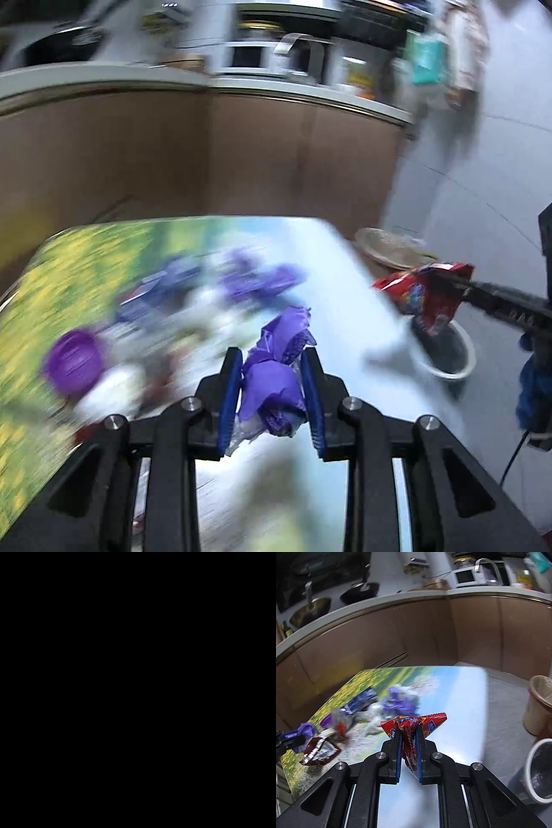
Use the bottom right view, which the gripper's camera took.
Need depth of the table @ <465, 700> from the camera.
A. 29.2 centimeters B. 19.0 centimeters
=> A. 29.2 centimeters
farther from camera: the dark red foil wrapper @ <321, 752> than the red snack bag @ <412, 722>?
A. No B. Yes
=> B. Yes
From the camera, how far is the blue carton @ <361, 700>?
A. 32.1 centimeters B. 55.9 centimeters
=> A. 32.1 centimeters
